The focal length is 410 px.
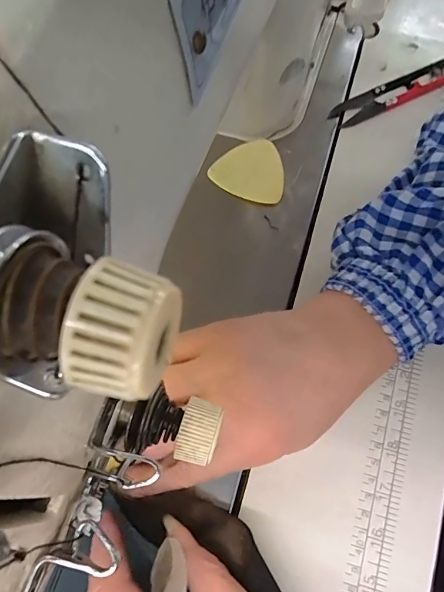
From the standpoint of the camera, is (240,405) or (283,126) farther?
(283,126)

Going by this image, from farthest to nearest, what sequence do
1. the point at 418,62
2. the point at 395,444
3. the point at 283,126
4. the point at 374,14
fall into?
1. the point at 418,62
2. the point at 283,126
3. the point at 374,14
4. the point at 395,444

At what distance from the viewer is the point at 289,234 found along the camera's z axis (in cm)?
30.0

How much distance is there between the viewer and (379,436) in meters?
0.243

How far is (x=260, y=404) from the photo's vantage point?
19.2cm

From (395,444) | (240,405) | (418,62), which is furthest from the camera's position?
(418,62)

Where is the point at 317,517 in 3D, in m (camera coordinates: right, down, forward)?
(0.056, 0.129, 0.223)

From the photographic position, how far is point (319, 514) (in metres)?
0.224

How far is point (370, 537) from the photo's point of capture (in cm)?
21.9

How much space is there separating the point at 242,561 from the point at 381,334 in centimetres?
13.4

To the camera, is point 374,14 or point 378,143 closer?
point 374,14

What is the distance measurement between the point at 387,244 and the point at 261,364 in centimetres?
10.0

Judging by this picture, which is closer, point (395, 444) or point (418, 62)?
point (395, 444)

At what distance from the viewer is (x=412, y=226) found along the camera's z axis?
239 millimetres

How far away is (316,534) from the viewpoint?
8.64 inches

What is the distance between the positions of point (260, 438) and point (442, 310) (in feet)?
0.389

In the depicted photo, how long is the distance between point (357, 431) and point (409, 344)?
6.5 cm

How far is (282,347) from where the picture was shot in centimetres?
20.6

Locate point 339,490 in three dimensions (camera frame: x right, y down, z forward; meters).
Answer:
(0.070, 0.115, 0.229)

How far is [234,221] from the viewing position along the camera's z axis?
12.35 inches

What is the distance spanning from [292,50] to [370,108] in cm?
9.5

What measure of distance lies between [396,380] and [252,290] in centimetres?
12.9

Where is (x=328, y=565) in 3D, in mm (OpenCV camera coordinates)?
(61, 152, 213)
